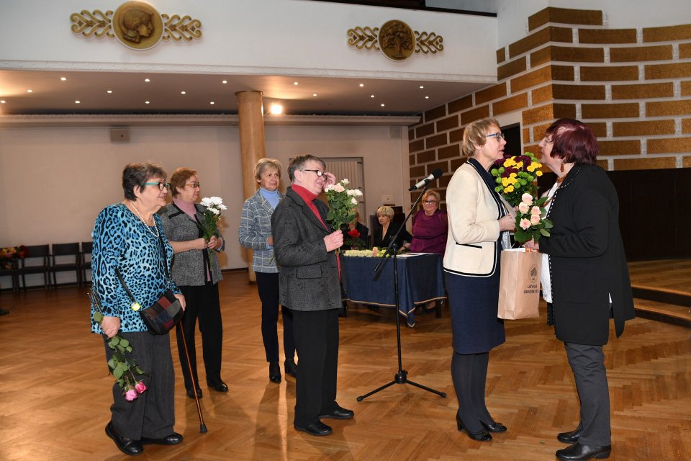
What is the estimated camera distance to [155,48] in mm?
7875

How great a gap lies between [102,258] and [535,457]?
8.09 feet

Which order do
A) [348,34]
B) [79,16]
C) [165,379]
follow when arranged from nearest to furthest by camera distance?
[165,379] < [79,16] < [348,34]

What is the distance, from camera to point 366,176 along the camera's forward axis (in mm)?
13609

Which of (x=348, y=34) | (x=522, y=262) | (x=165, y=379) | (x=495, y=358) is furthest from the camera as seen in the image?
(x=348, y=34)

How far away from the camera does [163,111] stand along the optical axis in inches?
444

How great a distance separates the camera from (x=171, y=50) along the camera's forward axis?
26.2 ft

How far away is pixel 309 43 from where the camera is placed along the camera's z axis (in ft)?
28.7

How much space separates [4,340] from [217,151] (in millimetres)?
6944

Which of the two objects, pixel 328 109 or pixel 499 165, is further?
pixel 328 109

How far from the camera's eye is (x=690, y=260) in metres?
8.78

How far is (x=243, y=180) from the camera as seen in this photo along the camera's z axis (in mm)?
9781

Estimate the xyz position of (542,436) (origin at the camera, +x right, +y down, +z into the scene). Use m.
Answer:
(1.09, 1.14, 3.01)

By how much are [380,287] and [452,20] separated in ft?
18.9

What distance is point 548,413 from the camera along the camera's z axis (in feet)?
10.9

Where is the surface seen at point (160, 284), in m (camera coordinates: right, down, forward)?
(-1.05, 0.30, 3.07)

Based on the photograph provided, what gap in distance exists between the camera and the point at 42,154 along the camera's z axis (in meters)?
11.4

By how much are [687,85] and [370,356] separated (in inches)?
286

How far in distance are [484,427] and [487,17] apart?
8.53 metres

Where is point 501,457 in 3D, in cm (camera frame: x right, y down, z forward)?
(80, 116, 279)

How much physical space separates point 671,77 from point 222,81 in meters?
7.24

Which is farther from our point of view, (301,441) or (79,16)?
(79,16)

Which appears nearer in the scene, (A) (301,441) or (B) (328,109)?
(A) (301,441)
